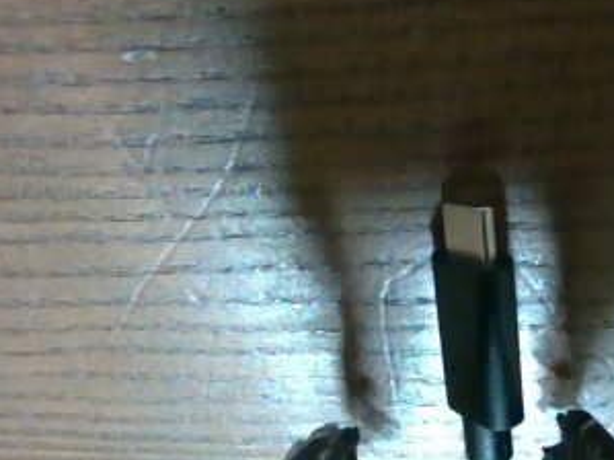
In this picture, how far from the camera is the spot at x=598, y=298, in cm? 8.7 cm
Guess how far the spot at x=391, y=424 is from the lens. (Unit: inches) 4.1 in
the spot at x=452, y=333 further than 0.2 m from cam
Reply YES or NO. NO
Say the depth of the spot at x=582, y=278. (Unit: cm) 8.6 cm
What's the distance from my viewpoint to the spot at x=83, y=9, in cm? 8.3 cm
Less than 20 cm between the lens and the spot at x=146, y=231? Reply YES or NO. YES
